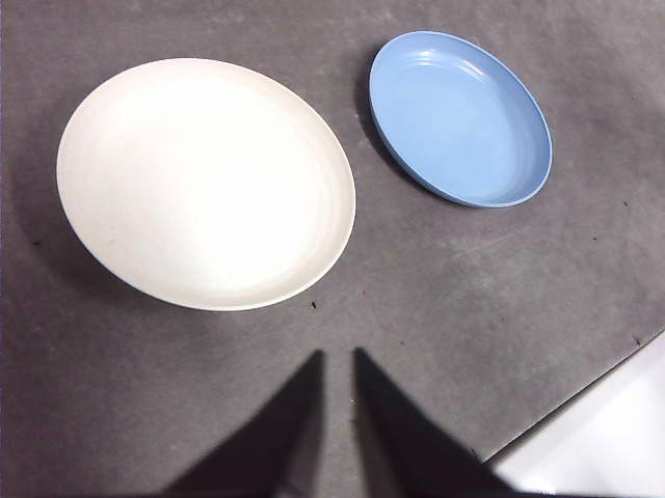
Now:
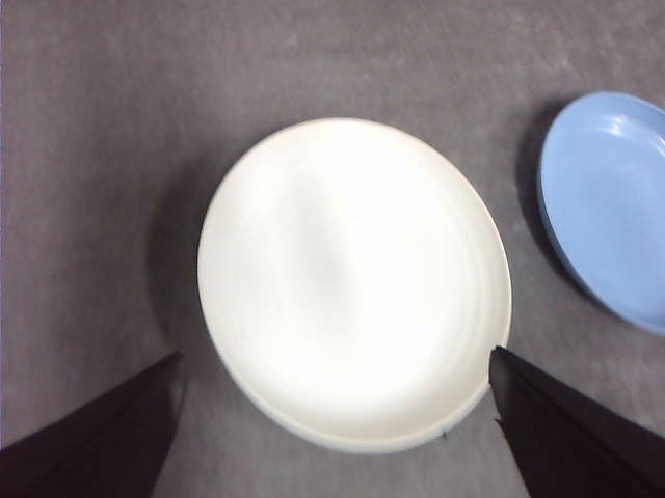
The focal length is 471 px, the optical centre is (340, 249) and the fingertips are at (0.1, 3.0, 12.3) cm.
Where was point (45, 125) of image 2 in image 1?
out of view
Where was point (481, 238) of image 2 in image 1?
[326, 150]
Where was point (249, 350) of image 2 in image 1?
[122, 250]
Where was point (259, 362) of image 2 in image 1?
[133, 262]
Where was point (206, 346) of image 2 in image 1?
[79, 253]
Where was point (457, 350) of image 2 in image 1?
[317, 237]
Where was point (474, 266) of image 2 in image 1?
[323, 172]
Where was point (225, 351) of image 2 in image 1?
[98, 252]
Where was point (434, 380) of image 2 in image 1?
[302, 259]
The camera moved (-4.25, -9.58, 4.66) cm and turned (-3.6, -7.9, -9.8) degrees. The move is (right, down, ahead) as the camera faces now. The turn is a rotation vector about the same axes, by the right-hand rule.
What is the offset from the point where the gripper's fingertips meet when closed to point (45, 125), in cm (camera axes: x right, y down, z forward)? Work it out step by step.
Same point in image 1: out of view, so can't triangulate
Depth by eye ≈ 28.8 cm
Right of the camera = (x − centre x) × depth ÷ focal length = (45 − 340) × 28.8 ÷ 471 = -18.0 cm
Down from the camera = (y − centre y) × depth ÷ focal length = (125 − 249) × 28.8 ÷ 471 = -7.6 cm
From the fingertips = (right, down, depth) − fingertips = (-18.0, -7.6, 28.8) − (0.1, 3.0, 12.3) = (-18.1, -10.6, 16.5) cm
Between the fingers? no
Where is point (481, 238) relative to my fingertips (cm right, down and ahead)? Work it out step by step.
Same point in image 1: (326, 150)
Lens distortion: small
With the camera's turn undone = (326, 150) rotated by (3.6, 7.9, 9.8) degrees = (411, 122)
Disparity in y = 122 − 238 = -116 px
Pixels from centre = 122 − 249 = -127 px
Depth = (focal length × move down − pixels from centre × move ahead) ÷ disparity = (471 × (-9.58) − (-127) × 4.66) ÷ (-116) = (-4512.18 − (-591.82)) ÷ (-116) = -3920.36 ÷ (-116) = 33.8 cm
Right of the camera = (x − centre x) × depth ÷ focal length = (481 − 340) × 33.8 ÷ 471 = 10.1 cm
Down from the camera = (y − centre y) × depth ÷ focal length = (238 − 249) × 33.8 ÷ 471 = -0.8 cm
From the fingertips = (right, down, depth) − fingertips = (10.1, -0.8, 33.8) − (0.1, 3.0, 12.3) = (10.0, -3.8, 21.5) cm
Between the fingers? no
